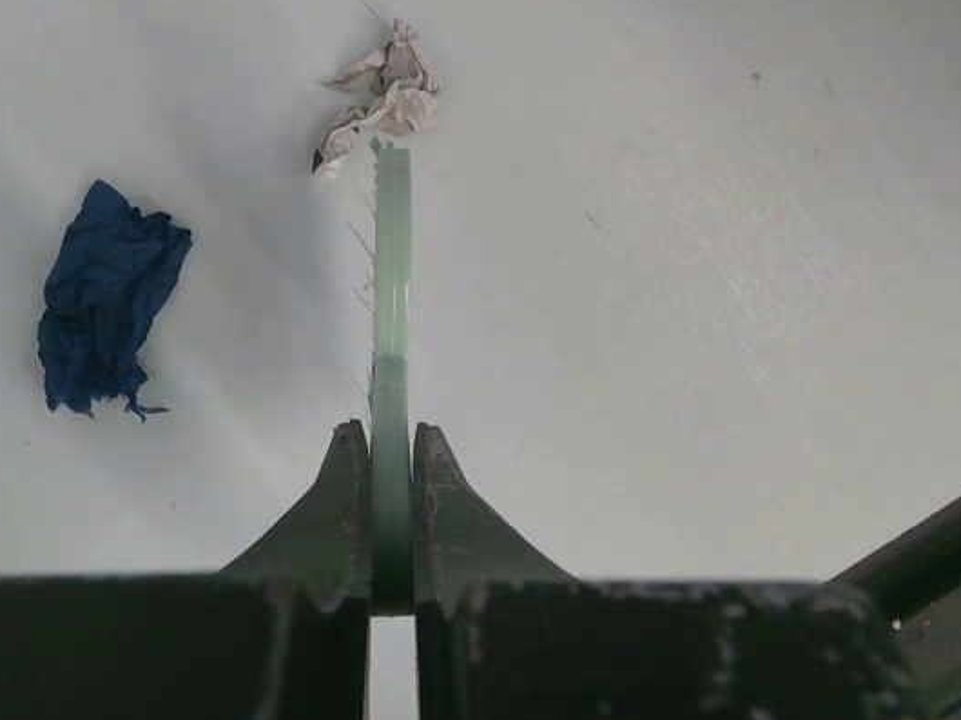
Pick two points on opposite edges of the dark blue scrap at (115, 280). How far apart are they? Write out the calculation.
Real size ≈ 10.1 cm
Edge pixels: (95, 399), (128, 203)
Size in pixels = √((128 - 95)² + (399 - 203)²) = 199 px
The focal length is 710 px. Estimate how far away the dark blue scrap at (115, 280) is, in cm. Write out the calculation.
Distance from the camera = focal length × real size / size in pixels = 710 × 10.1 / 199 = 36.0 cm
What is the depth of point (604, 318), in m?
0.362
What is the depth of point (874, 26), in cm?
33.9
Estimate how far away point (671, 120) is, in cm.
34.7
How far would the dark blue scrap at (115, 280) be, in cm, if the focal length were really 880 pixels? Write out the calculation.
Distance from the camera = focal length × real size / size in pixels = 880 × 10.1 / 199 = 44.7 cm
